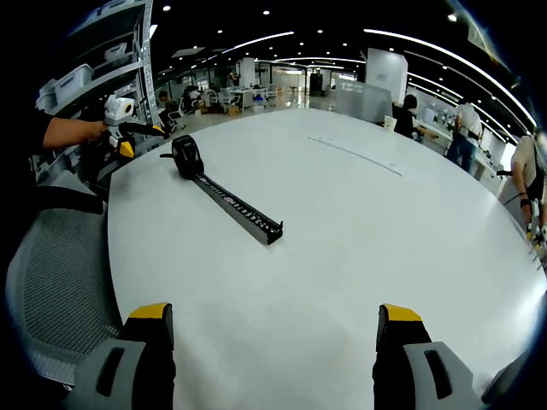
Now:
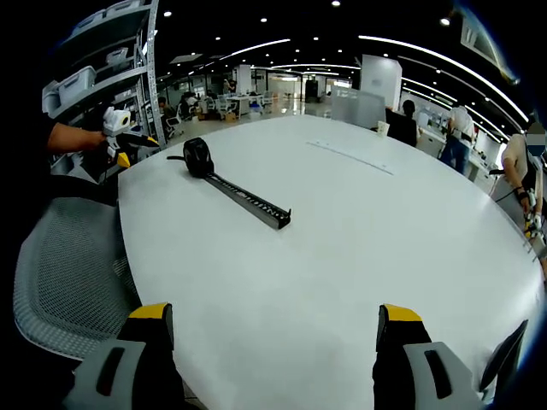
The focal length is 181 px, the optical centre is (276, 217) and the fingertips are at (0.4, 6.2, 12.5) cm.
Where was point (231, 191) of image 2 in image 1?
[219, 196]
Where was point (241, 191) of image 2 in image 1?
[229, 196]
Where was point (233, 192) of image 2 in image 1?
[221, 197]
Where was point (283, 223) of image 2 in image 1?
[273, 237]
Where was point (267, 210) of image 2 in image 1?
[256, 221]
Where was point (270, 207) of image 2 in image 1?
[260, 218]
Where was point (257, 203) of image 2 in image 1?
[246, 212]
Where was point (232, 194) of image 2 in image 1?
[219, 199]
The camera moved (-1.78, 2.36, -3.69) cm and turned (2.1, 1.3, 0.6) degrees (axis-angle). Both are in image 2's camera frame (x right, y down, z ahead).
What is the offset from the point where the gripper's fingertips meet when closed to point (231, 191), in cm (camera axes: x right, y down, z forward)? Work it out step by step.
Match in image 1: (219, 196)
Lens distortion: small
Corrected for the turn = (219, 196) rotated by (-2.1, -1.3, -0.6) degrees = (214, 203)
Shift in x = 214 - 231 = -17 px
Pixels from centre = 214 - 276 = -62 px
Depth = (focal length * move right - pixels from centre * move ahead) / shift = (181 * (-1.78) - (-62) * (-3.69)) / (-17) = (-322.18 - 228.78) / (-17) = -550.96 / (-17) = 32.4 cm
Right of the camera ≈ -8.3 cm
Down from the camera ≈ -4.7 cm
From the fingertips = (right, down, depth) - fingertips = (-8.3, -4.7, 32.4) - (0.4, 6.2, 12.5) = (-8.7, -10.9, 19.9) cm
Between the fingers? no
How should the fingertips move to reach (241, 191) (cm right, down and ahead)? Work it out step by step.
Match in image 1: (229, 196)
Lens distortion: small
Corrected for the turn = (229, 196) rotated by (-2.1, -1.3, -0.6) degrees = (225, 203)
Shift in x = 225 - 241 = -16 px
Pixels from centre = 225 - 276 = -51 px
Depth = (focal length * move right - pixels from centre * move ahead) / shift = (181 * (-1.78) - (-51) * (-3.69)) / (-16) = (-322.18 - 188.19) / (-16) = -510.37 / (-16) = 31.9 cm
Right of the camera = (x - centre x) * depth / focal length = (241 - 276) * 31.9 / 181 = -6.2 cm
Down from the camera = (y - centre y) * depth / focal length = (191 - 217) * 31.9 / 181 = -4.6 cm
From the fingertips = (right, down, depth) - fingertips = (-6.2, -4.6, 31.9) - (0.4, 6.2, 12.5) = (-6.6, -10.8, 19.4) cm
Between the fingers? no
